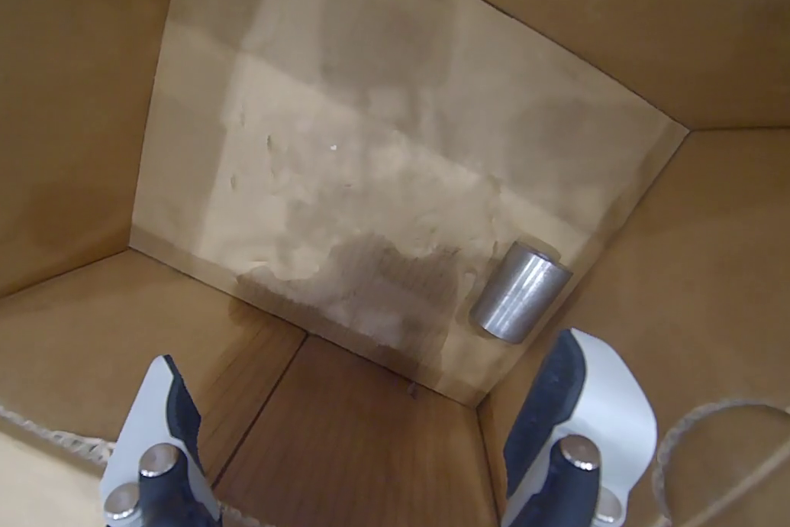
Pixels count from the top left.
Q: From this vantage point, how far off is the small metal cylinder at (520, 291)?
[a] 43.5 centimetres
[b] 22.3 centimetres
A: b
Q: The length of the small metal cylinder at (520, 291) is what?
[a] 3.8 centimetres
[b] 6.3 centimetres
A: b
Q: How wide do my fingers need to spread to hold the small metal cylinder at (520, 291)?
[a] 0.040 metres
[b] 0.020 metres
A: a
